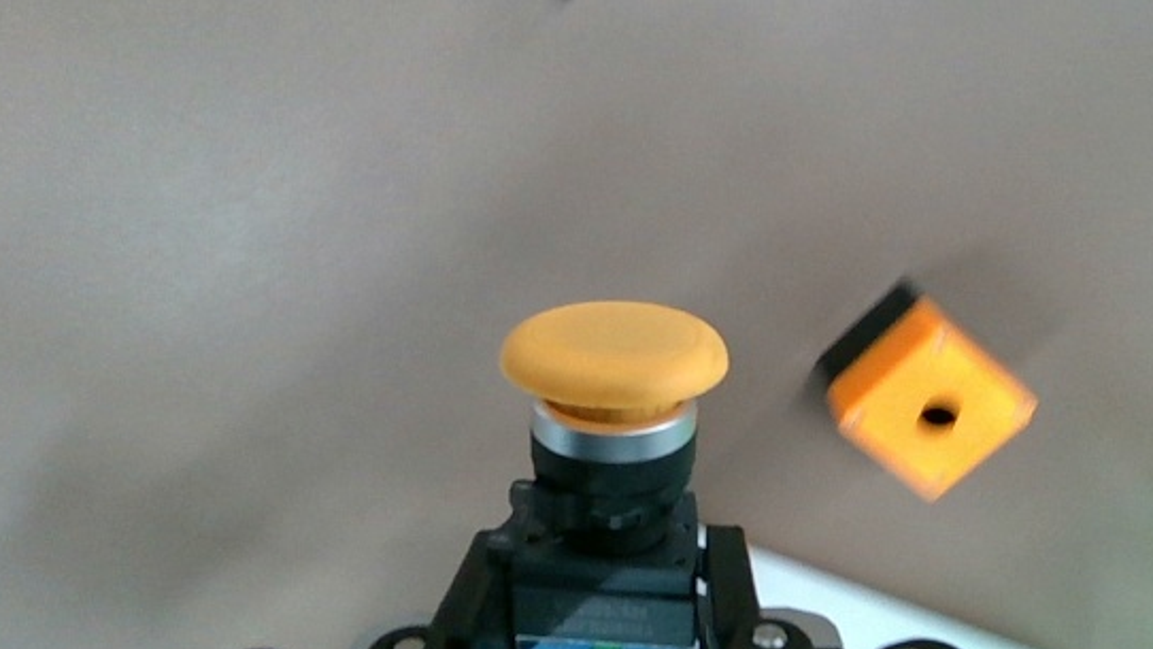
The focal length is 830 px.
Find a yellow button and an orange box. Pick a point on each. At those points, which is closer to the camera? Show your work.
Yellow button: pixel (607, 358), depth ≈ 13.9 cm
Orange box: pixel (920, 396), depth ≈ 42.8 cm
Comparison: 13.9 < 42.8
Answer: yellow button
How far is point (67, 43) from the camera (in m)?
0.399
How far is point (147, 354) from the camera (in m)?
0.469
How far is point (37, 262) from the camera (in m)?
0.444
